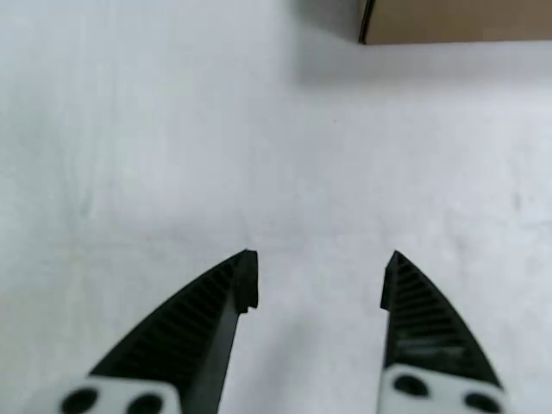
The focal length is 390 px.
> camera to the box at pixel (x=448, y=26) distance pls
I need it in cm. A rough figure will do.
Approx. 17 cm
> distance the surface at (x=494, y=350) and the box at pixel (x=448, y=26)
I need it in cm. A rough figure will do.
Approx. 14 cm
> Distance, the surface at (x=328, y=122) to the surface at (x=421, y=257)? I need it in cm. A rough figure will do.
Approx. 7 cm
> How far is the surface at (x=327, y=113) away from the surface at (x=232, y=374)? I need it in cm. A rough figure will do.
Approx. 12 cm
> What's the distance to the surface at (x=232, y=70) from the camera position? I need it in cm. A rough figure will do.
Approx. 19 cm
> Need depth of the surface at (x=94, y=196) from the camera. I need it in cm. A rough figure will do.
Approx. 18 cm
